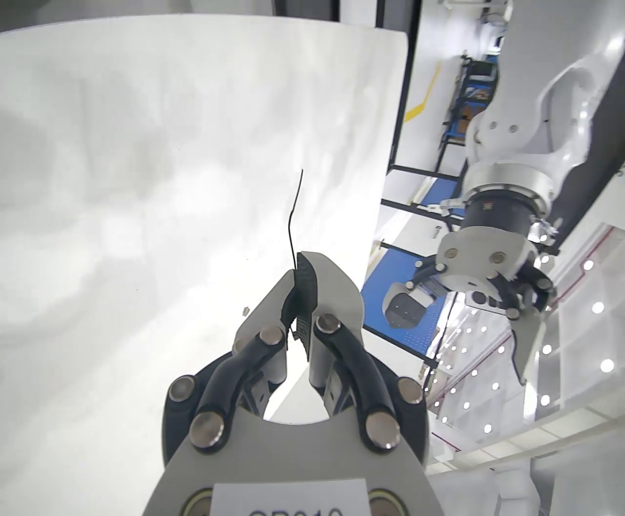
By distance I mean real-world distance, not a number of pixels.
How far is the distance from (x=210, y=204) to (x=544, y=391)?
4.06 metres

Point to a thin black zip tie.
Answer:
(289,225)

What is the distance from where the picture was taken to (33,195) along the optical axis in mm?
101

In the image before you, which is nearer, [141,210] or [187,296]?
[141,210]

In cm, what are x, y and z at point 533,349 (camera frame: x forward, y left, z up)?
(16.0, -17.5, -6.7)

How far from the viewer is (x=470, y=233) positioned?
0.678 feet

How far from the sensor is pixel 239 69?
6.05 inches

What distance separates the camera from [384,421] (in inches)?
2.25

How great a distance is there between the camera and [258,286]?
0.28 meters

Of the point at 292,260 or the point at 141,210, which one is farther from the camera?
the point at 292,260

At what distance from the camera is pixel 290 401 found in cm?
197.7

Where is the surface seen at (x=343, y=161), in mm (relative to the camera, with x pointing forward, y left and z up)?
(318, -62, 131)

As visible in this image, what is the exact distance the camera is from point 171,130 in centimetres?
13.7

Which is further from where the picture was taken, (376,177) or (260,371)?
(376,177)

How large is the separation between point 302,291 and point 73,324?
13.8 cm

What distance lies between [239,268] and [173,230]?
8.2 cm

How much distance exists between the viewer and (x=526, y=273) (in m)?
0.18

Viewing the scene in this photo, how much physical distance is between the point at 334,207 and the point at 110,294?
0.28 m
